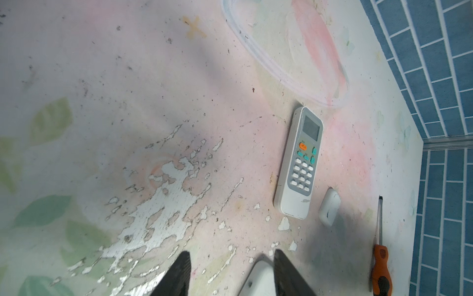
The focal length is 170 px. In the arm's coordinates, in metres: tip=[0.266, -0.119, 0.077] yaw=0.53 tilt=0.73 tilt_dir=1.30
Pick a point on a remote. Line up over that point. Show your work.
Remote: at (260, 280)
Spot straight below the gripper: (186, 222)
Error right in the image ~ 0.082 m
Error up in the image ~ -0.074 m
Image right, in the arm's axes = (cos(yaw), sin(yaw)) = (cos(0.53), sin(0.53)) = (0.863, 0.506)
Image up, in the arm's axes = (-sin(yaw), cos(yaw)) = (-0.506, 0.863)
Move = error right * image right + error up * image up = 0.082 * (0.863, 0.506) + (-0.074) * (-0.506, 0.863) = (0.108, -0.022) m
Goal = tip + move = (0.266, -0.119) + (0.108, -0.022) = (0.374, -0.141) m
Length of the move = sqrt(0.108**2 + (-0.022)**2) = 0.110 m
Lined up to begin with (within 0.02 m)? 0.110 >= 0.02, so no
